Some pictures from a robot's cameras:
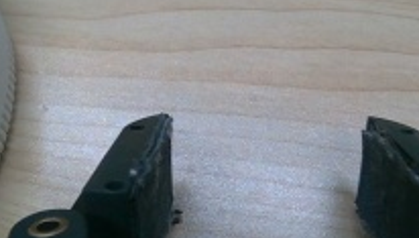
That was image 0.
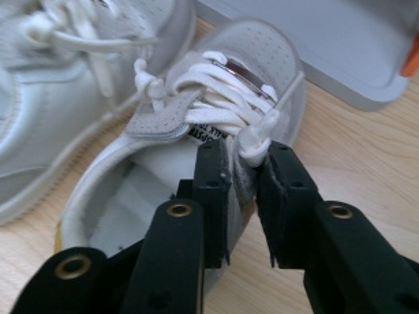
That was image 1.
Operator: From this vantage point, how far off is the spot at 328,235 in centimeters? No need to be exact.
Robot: 6
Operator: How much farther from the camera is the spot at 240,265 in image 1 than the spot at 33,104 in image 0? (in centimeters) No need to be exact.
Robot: 2
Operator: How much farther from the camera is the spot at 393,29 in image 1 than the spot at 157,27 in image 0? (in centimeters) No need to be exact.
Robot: 5
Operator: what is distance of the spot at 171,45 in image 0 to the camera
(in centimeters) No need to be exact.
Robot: 14
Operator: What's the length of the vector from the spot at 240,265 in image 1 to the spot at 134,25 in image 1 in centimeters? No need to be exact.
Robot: 12
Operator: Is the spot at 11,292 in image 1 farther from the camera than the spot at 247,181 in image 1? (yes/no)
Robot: yes
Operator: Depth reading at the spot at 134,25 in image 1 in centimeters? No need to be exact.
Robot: 13
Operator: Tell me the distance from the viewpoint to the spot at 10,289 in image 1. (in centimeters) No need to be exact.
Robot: 13
